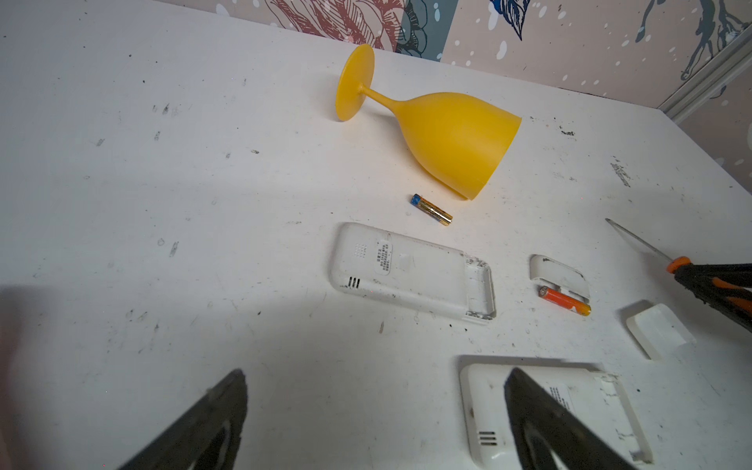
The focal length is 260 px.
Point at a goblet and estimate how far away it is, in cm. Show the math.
Pixel: (458, 141)
Opposite edges: (339, 80), (500, 161)
Apparent size = √((500 - 339)² + (161 - 80)²) = 180 px
Physical size ≈ 16.7 cm
Depth = focal length · physical size / apparent size = 260 · 16.7 / 180 = 24.1 cm
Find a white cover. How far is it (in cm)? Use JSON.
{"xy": [562, 274], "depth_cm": 24.5}
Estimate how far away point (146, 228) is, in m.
0.19
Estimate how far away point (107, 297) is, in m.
0.17
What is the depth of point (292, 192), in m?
0.24
